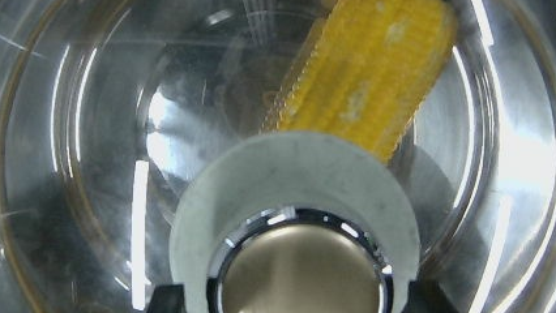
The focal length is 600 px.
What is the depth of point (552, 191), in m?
0.22
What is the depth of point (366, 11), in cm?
23.5
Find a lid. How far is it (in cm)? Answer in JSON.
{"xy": [124, 51], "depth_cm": 25.7}
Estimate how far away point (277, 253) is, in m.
0.14
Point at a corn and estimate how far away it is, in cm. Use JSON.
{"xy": [371, 60], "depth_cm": 23.3}
